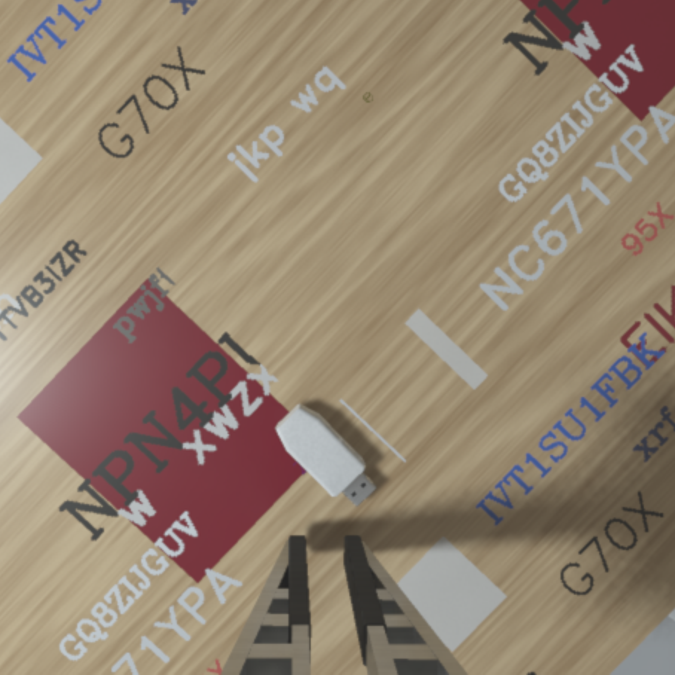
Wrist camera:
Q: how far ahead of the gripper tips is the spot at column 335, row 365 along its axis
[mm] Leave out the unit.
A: 6
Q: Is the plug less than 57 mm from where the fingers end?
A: yes
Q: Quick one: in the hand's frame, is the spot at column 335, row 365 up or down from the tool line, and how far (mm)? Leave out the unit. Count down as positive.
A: -50
